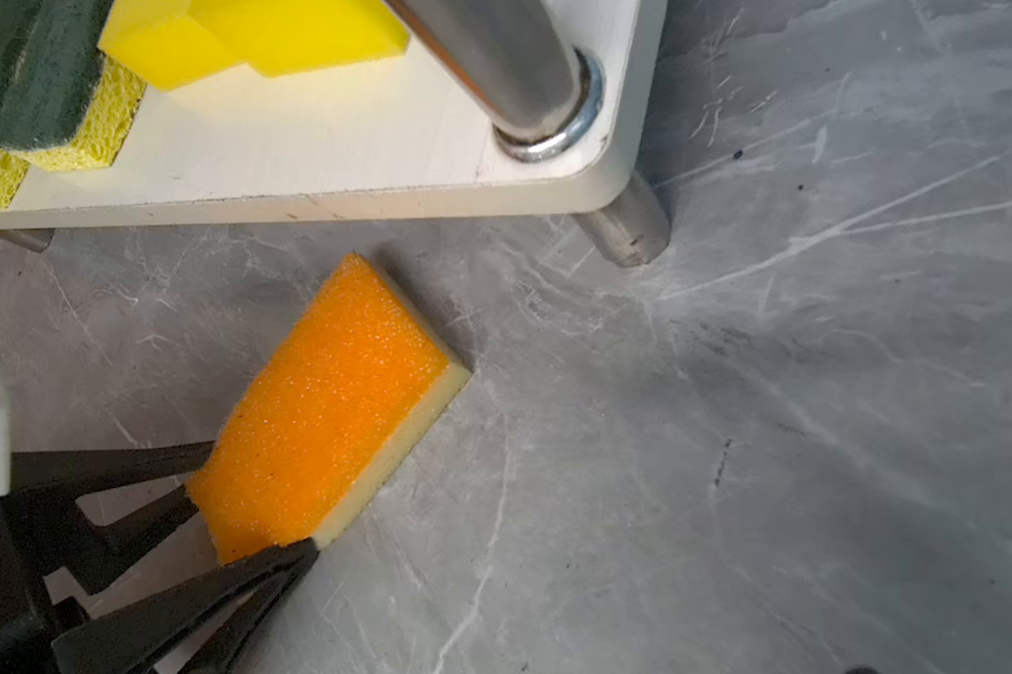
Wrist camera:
Can you estimate how long the orange-topped sponge at (360, 378) is in mm? Tell me briefly. -> close to 117 millimeters
Work out which of the metal leg at (627, 230) and the orange-topped sponge at (360, 378) is closer to the camera. Tell me briefly. -> Should be the metal leg.
